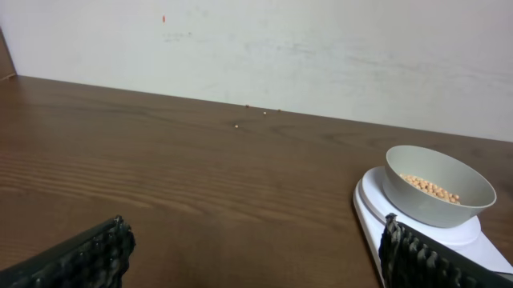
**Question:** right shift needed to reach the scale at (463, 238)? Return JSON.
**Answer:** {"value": true}

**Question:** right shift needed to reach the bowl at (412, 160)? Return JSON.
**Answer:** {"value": true}

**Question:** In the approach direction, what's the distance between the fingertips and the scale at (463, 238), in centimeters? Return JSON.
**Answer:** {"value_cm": 14.9}

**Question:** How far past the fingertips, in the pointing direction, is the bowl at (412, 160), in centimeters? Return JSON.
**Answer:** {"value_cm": 24.8}

